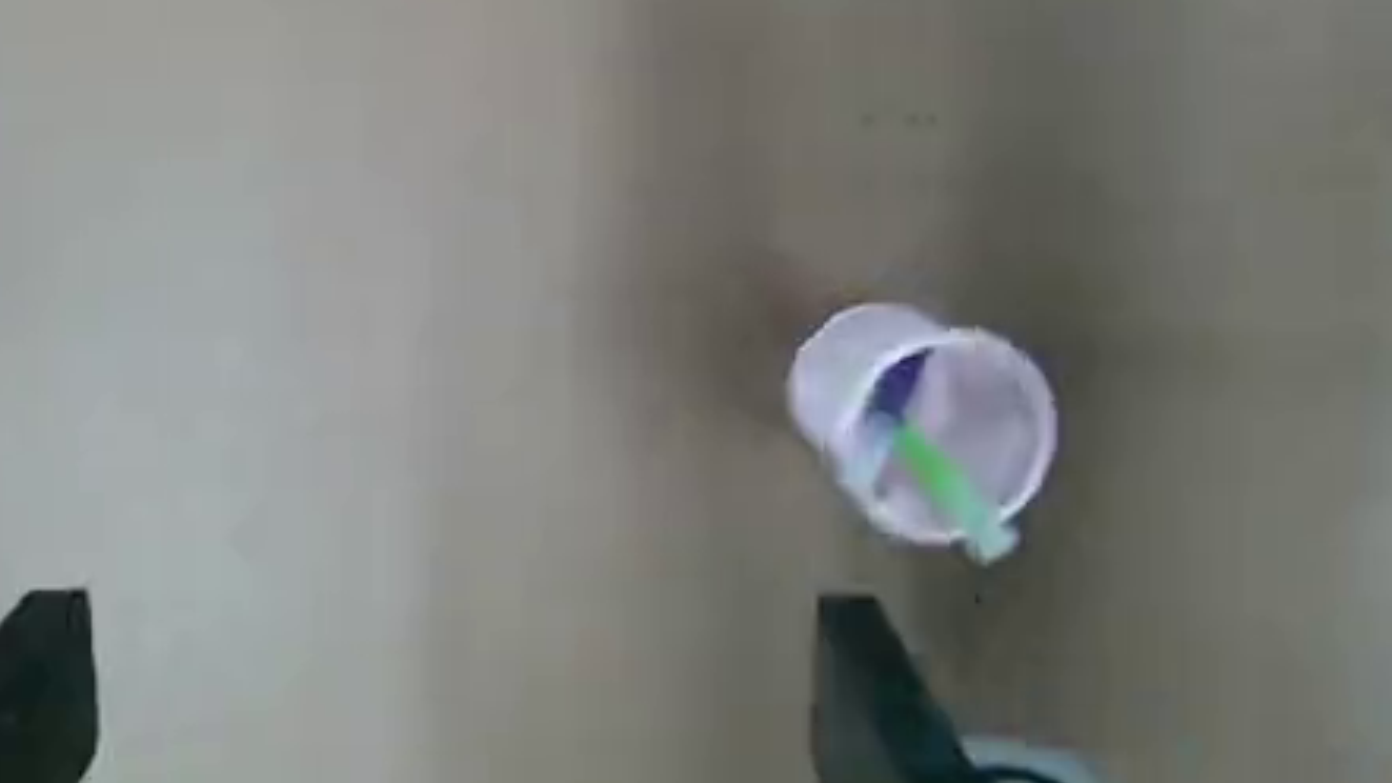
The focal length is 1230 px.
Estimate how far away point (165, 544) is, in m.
0.598
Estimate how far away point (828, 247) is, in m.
0.602
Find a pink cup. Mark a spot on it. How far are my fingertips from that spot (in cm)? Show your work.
Where the fingertips would meet: at (461, 614), depth ≈ 15.6 cm
Pink cup: at (1002, 408), depth ≈ 53.3 cm
Forward = object depth − fingertip depth = 53.3 − 15.6 = 37.7 cm
Right of the fingertips ≈ 21.6 cm
Down from the fingertips ≈ 3.3 cm
Straight-line distance = √(forward² + right² + down²) = √(37.7² + 21.6² + 3.3²) = 43.6 cm
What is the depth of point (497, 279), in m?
0.595
